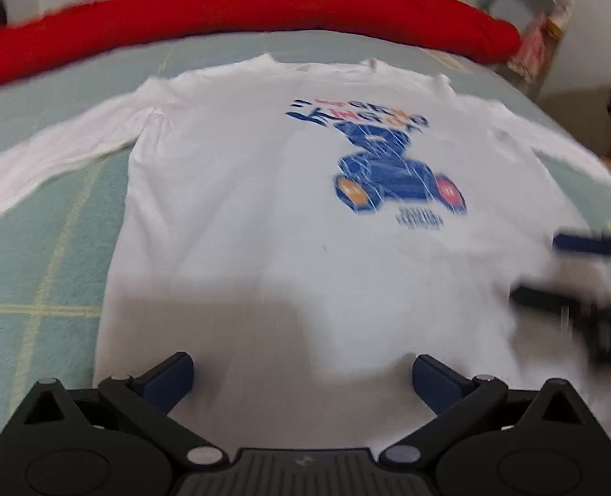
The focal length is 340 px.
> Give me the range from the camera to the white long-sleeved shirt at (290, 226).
The distance between the lens and the white long-sleeved shirt at (290, 226) is 7.6 inches.
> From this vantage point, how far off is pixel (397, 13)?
Along the camera's viewing axis, pixel (397, 13) is 22.7 inches out.
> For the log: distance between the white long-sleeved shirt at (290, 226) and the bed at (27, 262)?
The straight-line distance between the white long-sleeved shirt at (290, 226) and the bed at (27, 262) is 6.8 inches.
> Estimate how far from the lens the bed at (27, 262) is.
Relative to the camera, the bed at (27, 262) sits at a depth of 6.3 inches.
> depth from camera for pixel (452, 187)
The camera's distance to pixel (452, 187) comes out to 9.6 inches.
